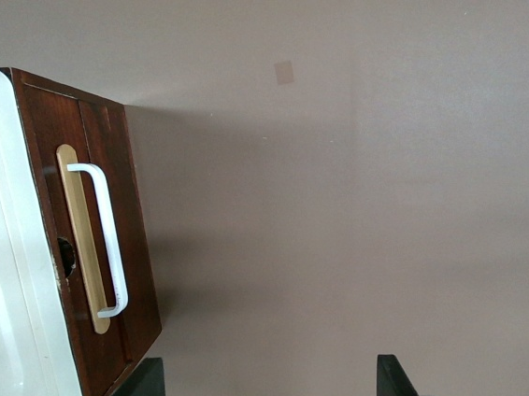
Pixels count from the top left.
Q1. Looking at this photo, which direction (right or left) should the gripper shift to avoid the pale wood strip at (x=79, y=246)?
A: left
B: right
A1. B

Q2. Relative to the gripper, is the white bar handle at (x=108, y=236) on the left side?
A: No
B: Yes
A2. B

